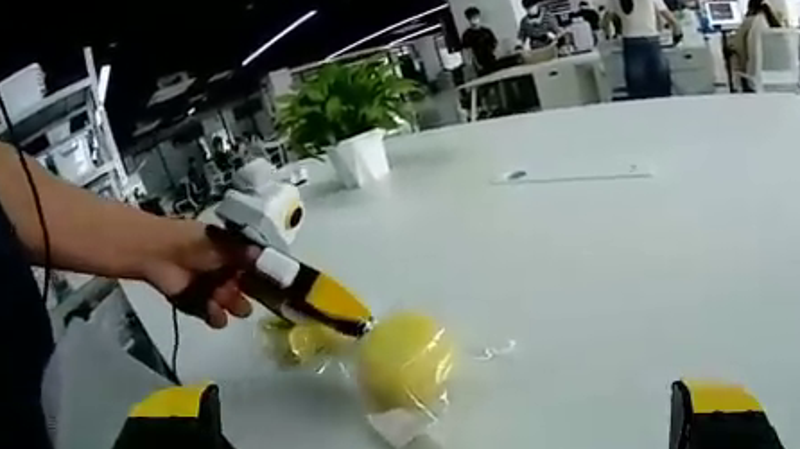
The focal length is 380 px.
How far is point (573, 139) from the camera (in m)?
0.83
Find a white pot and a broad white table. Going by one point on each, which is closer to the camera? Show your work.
White pot: pixel (357, 158), depth ≈ 91.8 cm
Broad white table: pixel (730, 284), depth ≈ 26.4 cm
Depths: 26.4 < 91.8
Answer: broad white table
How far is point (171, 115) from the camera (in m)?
4.58
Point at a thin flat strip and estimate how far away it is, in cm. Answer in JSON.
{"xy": [573, 176], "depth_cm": 61.2}
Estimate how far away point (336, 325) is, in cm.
29.8
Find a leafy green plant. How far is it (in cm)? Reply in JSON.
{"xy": [347, 101], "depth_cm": 86.5}
